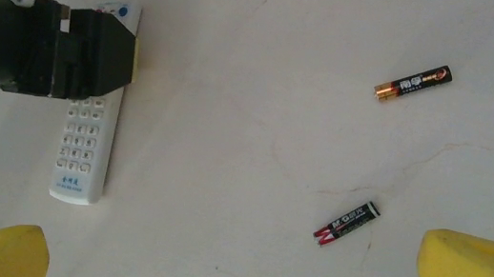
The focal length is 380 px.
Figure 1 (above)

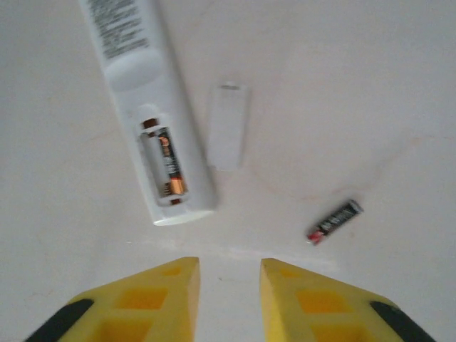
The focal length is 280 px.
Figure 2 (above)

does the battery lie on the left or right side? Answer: right
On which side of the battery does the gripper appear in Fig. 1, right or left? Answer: left
